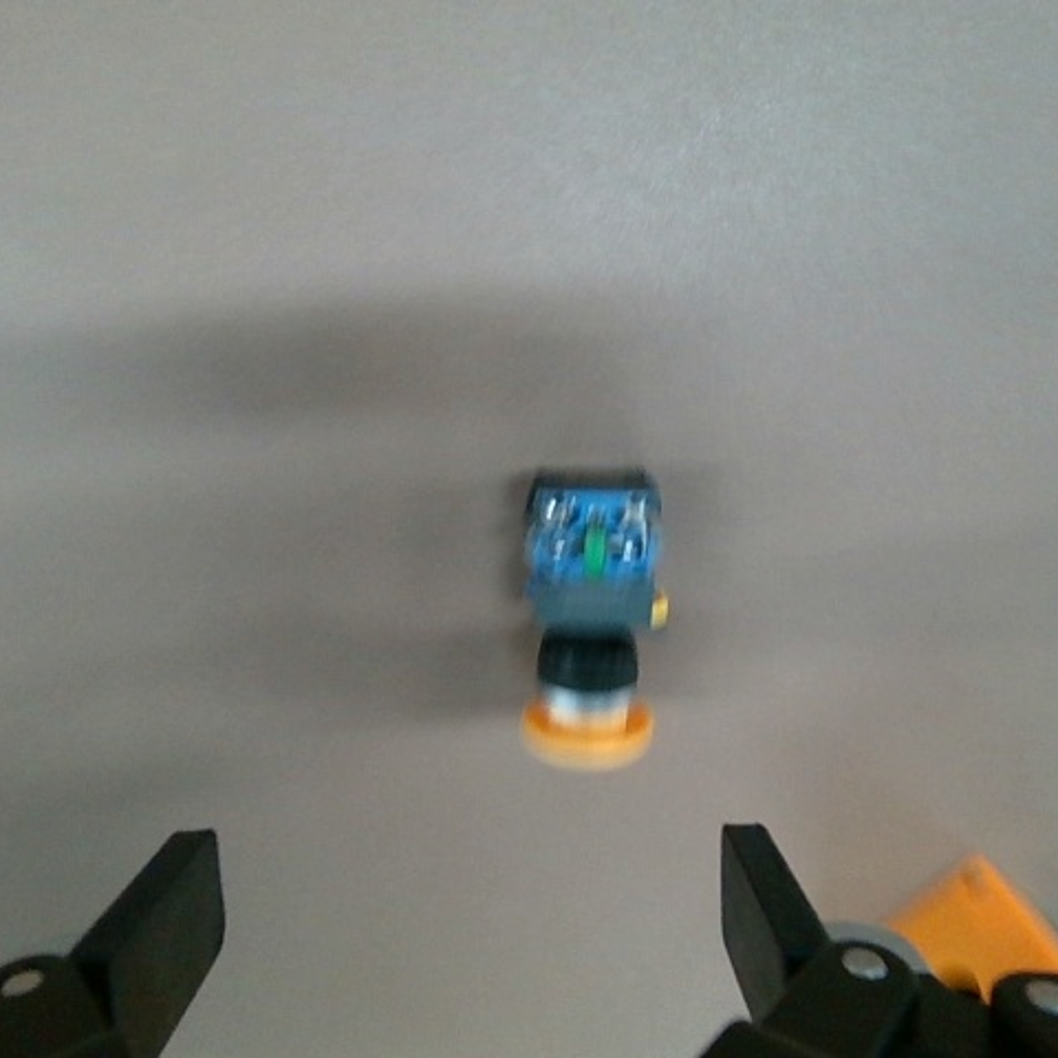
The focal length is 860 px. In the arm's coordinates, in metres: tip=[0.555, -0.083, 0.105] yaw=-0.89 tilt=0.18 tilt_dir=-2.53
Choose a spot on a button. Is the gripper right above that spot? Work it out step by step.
Button: pixel (589, 620)
Going straight down, the gripper lands at: (491, 634)
Offset right in the image ~ 0.028 m
Offset up in the image ~ 0.015 m
Image right, in the arm's axes = (cos(yaw), sin(yaw)) = (cos(-0.89), sin(-0.89)) = (0.629, -0.777)
Image up, in the arm's axes = (-sin(yaw), cos(yaw)) = (0.777, 0.629)
Move = offset right * image right + offset up * image up = 0.028 * (0.629, -0.777) + 0.015 * (0.777, 0.629) = (0.029, -0.012) m
New position = tip + move = (0.555, -0.083) + (0.029, -0.012) = (0.584, -0.095) m
Distance to move = sqrt(0.029**2 + (-0.012)**2) = 0.031 m
Lined up (within 0.02 m)? 0.031 >= 0.02, so no
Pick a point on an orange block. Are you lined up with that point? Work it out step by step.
Orange block: pixel (975, 929)
Going straight down, the gripper lands at: (491, 634)
Offset right in the image ~ 0.151 m
Offset up in the image ~ -0.094 m
Image right, in the arm's axes = (cos(yaw), sin(yaw)) = (cos(-0.89), sin(-0.89)) = (0.629, -0.777)
Image up, in the arm's axes = (-sin(yaw), cos(yaw)) = (0.777, 0.629)
Move = offset right * image right + offset up * image up = 0.151 * (0.629, -0.777) + (-0.094) * (0.777, 0.629) = (0.022, -0.176) m
New position = tip + move = (0.555, -0.083) + (0.022, -0.176) = (0.577, -0.259) m
Distance to move = sqrt(0.022**2 + (-0.176)**2) = 0.177 m
Lined up (within 0.02 m)? 0.177 >= 0.02, so no
